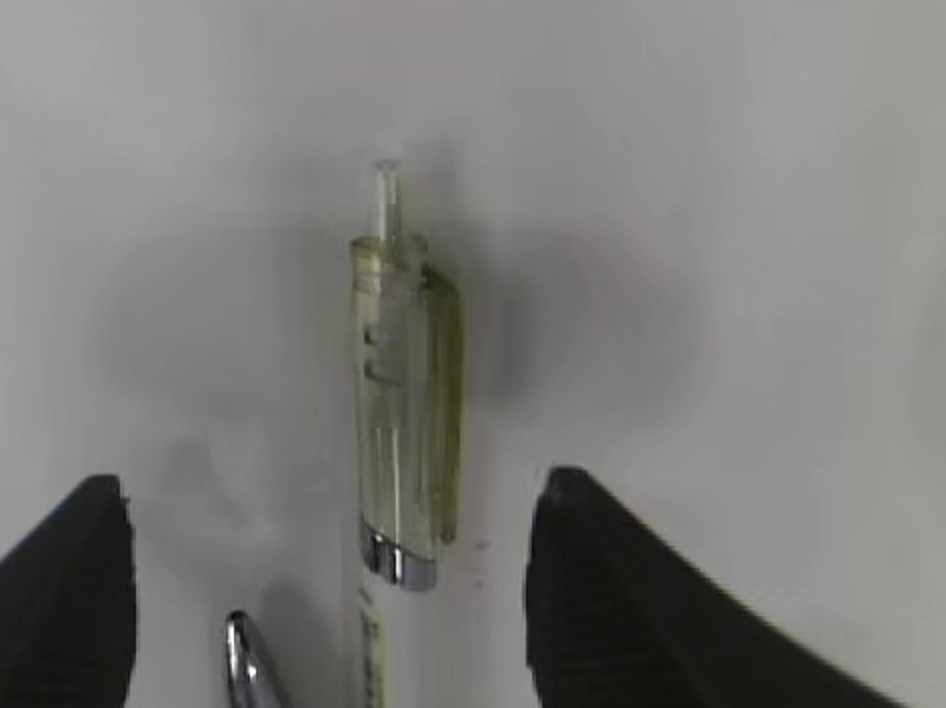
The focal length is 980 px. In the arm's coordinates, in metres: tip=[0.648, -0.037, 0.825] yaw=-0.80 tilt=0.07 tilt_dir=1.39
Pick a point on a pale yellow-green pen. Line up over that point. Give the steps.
Pale yellow-green pen: at (405, 511)
Spot straight below the gripper: (330, 395)
Offset right in the picture ≈ 0.011 m
Offset up in the picture ≈ -0.013 m
Picture right, in the arm's axes = (cos(yaw), sin(yaw)) = (cos(-0.80), sin(-0.80)) = (0.697, -0.717)
Picture up, in the arm's axes = (-sin(yaw), cos(yaw)) = (0.717, 0.697)
Move = offset right × picture right + offset up × picture up = 0.011 × (0.697, -0.717) + (-0.013) × (0.717, 0.697) = (-0.002, -0.017) m
Goal = tip + move = (0.648, -0.037) + (-0.002, -0.017) = (0.646, -0.054) m
Distance to move = √((-0.002)² + (-0.017)²) = 0.017 m
Lined up before moving (within 0.02 m)? 0.017 < 0.02, so yes
